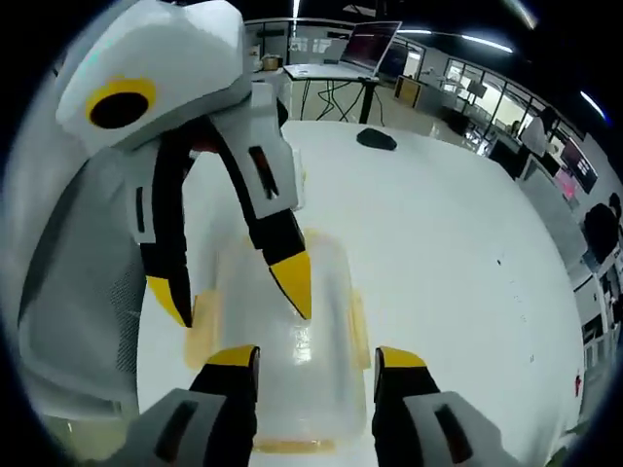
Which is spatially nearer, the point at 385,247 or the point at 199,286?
the point at 199,286

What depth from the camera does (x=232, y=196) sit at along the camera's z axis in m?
0.311

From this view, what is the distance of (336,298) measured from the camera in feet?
0.751

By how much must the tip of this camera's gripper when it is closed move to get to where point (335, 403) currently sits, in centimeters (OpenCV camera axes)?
(1.1, 10.1, 3.5)

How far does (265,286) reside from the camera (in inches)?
9.07

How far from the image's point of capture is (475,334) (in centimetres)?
20.3

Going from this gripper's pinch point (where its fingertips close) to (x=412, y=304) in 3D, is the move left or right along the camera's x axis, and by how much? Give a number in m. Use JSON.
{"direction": "right", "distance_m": 0.112}

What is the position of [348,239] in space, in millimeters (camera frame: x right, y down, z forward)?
(48, -12, 277)

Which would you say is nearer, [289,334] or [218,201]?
[289,334]

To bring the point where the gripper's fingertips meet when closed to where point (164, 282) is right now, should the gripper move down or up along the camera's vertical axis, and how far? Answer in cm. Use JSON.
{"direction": "up", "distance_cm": 3.3}

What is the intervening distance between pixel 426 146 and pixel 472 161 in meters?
0.222

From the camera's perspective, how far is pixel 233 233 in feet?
0.884

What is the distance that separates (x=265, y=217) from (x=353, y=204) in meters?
0.242

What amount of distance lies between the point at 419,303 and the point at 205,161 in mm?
472

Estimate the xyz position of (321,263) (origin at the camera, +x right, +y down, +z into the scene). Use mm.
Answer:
(10, 18, 253)

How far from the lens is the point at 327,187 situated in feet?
1.104

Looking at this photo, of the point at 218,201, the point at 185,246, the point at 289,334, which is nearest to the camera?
the point at 185,246

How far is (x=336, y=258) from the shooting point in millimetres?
259

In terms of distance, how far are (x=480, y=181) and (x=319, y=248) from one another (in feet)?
1.869

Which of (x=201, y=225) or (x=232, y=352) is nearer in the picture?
(x=232, y=352)

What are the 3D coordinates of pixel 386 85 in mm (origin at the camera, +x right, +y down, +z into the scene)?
(1803, -4007, 3593)

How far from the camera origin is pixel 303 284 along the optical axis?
0.115m

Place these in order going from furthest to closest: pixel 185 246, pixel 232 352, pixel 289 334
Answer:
1. pixel 289 334
2. pixel 185 246
3. pixel 232 352

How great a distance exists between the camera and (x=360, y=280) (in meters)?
0.243

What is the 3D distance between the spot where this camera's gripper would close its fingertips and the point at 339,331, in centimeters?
8.8

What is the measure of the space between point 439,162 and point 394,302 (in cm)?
45.1
